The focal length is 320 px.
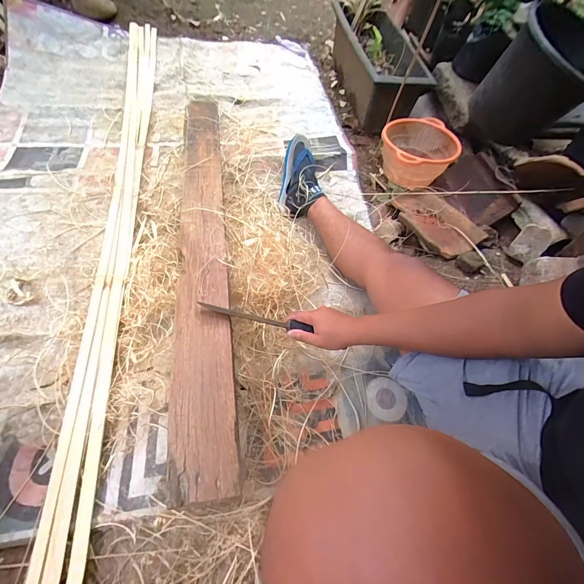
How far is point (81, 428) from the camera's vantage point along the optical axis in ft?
1.96

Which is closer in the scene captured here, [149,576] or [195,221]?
[149,576]

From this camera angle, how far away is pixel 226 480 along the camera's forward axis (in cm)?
46.5

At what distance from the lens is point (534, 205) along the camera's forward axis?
915mm

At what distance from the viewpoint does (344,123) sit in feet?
4.13

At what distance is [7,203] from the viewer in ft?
3.00

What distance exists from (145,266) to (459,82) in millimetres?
1159

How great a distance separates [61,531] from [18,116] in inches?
50.12

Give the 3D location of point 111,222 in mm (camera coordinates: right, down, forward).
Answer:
(-482, -185, 864)

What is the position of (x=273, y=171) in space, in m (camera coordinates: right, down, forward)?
(-0.061, -0.397, 1.067)

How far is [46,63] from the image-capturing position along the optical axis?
1.22 metres

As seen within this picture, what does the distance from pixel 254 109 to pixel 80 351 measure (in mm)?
1037

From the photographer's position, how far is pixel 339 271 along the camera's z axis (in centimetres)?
81.6

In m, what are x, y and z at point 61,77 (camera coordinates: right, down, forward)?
(-0.864, -0.803, 1.212)

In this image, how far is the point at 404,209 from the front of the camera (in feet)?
3.31

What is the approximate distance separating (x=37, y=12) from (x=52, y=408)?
141.3 cm

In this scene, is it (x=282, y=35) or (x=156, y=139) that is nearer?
(x=156, y=139)

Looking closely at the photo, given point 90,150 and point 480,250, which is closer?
point 480,250

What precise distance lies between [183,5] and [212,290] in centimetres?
151.5

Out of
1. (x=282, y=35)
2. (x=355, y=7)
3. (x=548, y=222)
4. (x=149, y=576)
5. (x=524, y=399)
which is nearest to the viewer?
(x=524, y=399)

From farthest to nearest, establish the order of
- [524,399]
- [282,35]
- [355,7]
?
[282,35], [355,7], [524,399]

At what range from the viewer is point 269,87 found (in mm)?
1294

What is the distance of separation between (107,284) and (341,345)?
22.12 inches
